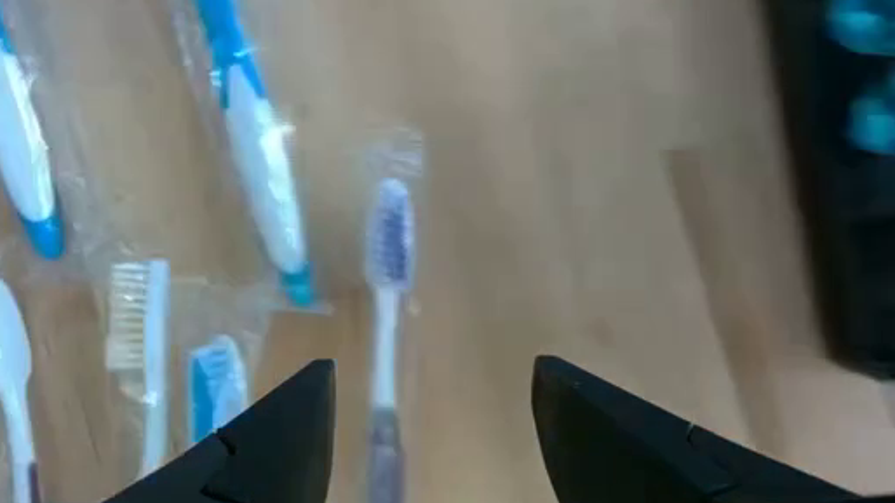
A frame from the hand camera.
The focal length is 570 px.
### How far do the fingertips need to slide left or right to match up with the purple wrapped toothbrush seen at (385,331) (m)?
0.012 metres to the left

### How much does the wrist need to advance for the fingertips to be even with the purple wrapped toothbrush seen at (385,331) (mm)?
56 millimetres

